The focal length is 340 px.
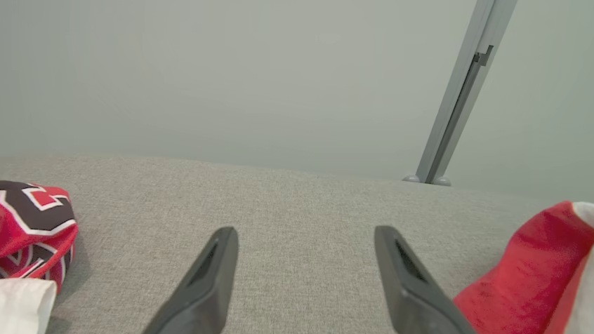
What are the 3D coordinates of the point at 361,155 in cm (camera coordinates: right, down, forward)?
(12.7, -2.1, 68.7)

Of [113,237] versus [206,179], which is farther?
[206,179]

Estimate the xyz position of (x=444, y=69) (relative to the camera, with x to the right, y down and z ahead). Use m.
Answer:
(0.260, -0.170, 0.619)

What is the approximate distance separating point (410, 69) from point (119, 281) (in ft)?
1.838

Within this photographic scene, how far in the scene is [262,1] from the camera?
56.5cm

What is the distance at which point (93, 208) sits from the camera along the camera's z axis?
284 millimetres

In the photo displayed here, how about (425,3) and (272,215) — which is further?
(425,3)

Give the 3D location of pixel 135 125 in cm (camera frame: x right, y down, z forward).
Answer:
(-28.6, -7.1, 64.4)

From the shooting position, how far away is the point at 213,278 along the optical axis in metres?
0.081

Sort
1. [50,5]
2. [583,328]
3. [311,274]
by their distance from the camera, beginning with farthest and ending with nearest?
[50,5] > [311,274] > [583,328]

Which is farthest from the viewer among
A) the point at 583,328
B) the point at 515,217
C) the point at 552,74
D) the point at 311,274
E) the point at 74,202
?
the point at 552,74

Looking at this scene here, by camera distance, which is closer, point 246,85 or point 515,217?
point 515,217

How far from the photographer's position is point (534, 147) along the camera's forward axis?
692 millimetres

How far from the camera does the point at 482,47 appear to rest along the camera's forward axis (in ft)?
2.009

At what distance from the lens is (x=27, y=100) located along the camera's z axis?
0.617 meters

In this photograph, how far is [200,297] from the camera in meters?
0.075

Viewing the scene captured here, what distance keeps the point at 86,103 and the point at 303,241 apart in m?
0.535

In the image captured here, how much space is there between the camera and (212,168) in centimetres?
38.9

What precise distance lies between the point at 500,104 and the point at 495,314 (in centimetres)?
58.3

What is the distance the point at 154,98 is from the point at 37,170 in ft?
0.987

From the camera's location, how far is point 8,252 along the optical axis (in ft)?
0.593

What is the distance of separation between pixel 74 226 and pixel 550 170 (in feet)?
2.771

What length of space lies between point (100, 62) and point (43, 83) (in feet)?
0.355
